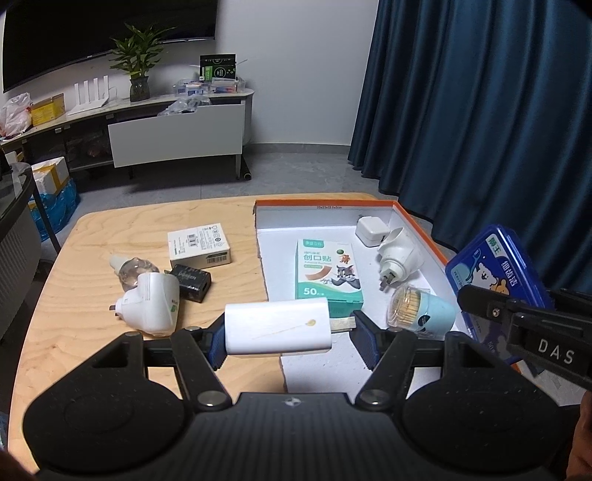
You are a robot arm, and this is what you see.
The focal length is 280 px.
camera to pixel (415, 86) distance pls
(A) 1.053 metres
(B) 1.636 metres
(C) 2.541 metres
A

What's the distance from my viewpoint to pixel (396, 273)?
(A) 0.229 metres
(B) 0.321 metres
B

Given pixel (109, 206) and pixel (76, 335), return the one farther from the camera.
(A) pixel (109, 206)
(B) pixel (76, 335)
A

